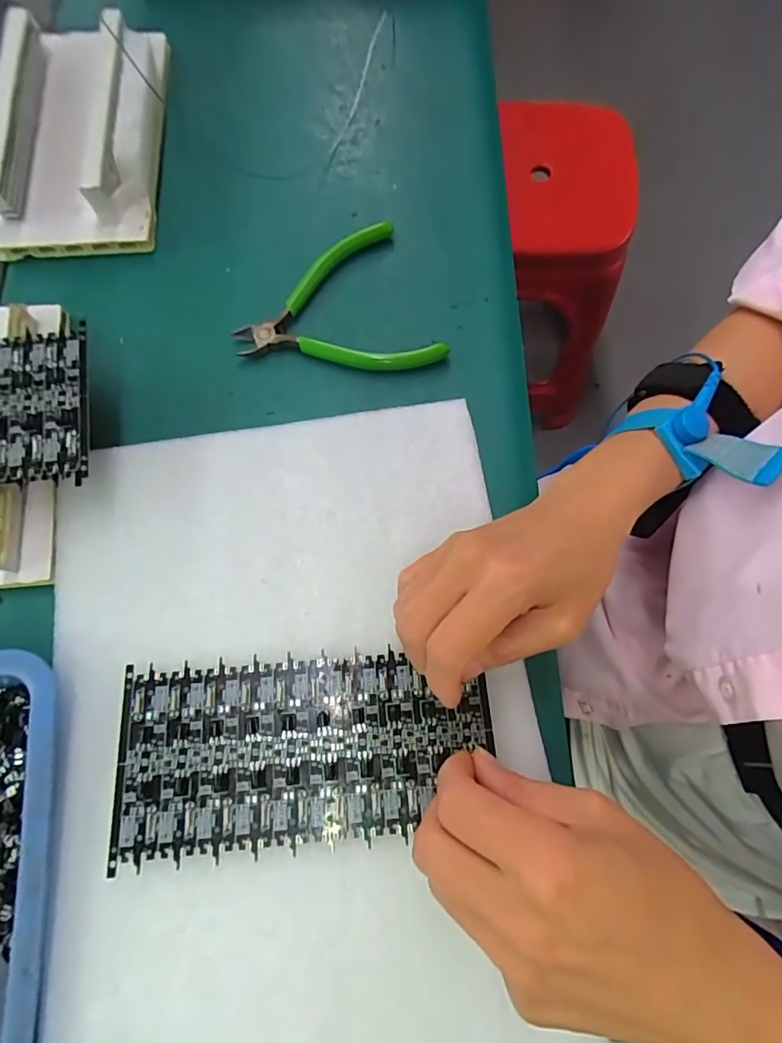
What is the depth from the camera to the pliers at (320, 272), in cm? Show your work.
Opposite edges: (236, 352), (449, 351)
True span across the view ≈ 12.2 cm
Span in the image = √((449 − 236)² + (352 − 351)²) = 213 px
Focal length ≈ 500 px
Depth = focal length × true span / span in the image = 500 × 12.2 / 213 = 28.6 cm
